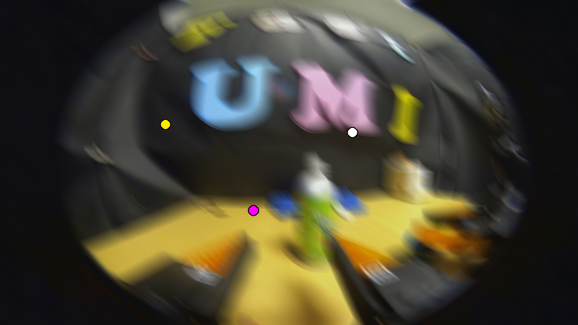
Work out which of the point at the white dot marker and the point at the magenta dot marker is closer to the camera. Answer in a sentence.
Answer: In the depth comparison of the point at the white dot marker and the point at the magenta dot marker, the closer one is the point at the magenta dot marker.
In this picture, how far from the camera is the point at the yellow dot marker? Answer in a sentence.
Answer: Looking through the camera, the point at the yellow dot marker is about 42.9 cm away.
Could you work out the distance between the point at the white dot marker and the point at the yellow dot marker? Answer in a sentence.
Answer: Measured in 3D, the distance from the point at the white dot marker to the point at the yellow dot marker is 72.7 cm.
